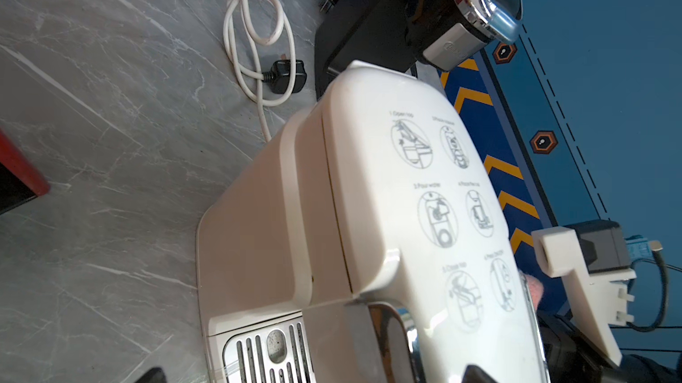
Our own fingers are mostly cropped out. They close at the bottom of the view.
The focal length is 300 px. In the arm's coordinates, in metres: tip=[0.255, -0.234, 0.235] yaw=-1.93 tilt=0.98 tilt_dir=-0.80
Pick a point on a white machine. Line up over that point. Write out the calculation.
White machine: at (363, 283)
Where the gripper would land: (183, 355)
Gap right in the picture: about 0.017 m
Gap up in the picture: about 0.030 m
Picture right, in the arm's axes = (cos(yaw), sin(yaw)) = (cos(-1.93), sin(-1.93)) = (-0.352, -0.936)
Picture up, in the arm's axes = (-sin(yaw), cos(yaw)) = (0.936, -0.352)
Move = gap right * picture right + gap up * picture up = 0.017 * (-0.352, -0.936) + 0.030 * (0.936, -0.352) = (0.022, -0.026) m
New position = tip + move = (0.255, -0.234) + (0.022, -0.026) = (0.277, -0.260) m
Length of the move = sqrt(0.022^2 + (-0.026)^2) = 0.034 m
Lined up already (within 0.02 m)? 0.034 >= 0.02, so no
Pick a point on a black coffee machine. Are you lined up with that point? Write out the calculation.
Black coffee machine: at (428, 4)
Where the gripper would land: (183, 355)
Gap right in the picture: about 0.154 m
Gap up in the picture: about 0.312 m
Picture right, in the arm's axes = (cos(yaw), sin(yaw)) = (cos(-1.93), sin(-1.93)) = (-0.352, -0.936)
Picture up, in the arm's axes = (-sin(yaw), cos(yaw)) = (0.936, -0.352)
Move = gap right * picture right + gap up * picture up = 0.154 * (-0.352, -0.936) + 0.312 * (0.936, -0.352) = (0.238, -0.254) m
New position = tip + move = (0.255, -0.234) + (0.238, -0.254) = (0.493, -0.488) m
Length of the move = sqrt(0.238^2 + (-0.254)^2) = 0.348 m
Lined up (within 0.02 m)? 0.348 >= 0.02, so no
